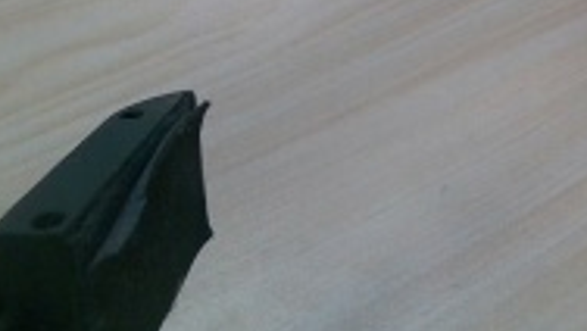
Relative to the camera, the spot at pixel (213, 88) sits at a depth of 17.8 centimetres.
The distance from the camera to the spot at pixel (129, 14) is 19.1 centimetres.
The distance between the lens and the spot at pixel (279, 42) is 18.7 centimetres.
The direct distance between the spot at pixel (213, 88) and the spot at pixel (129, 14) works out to 3.6 centimetres.
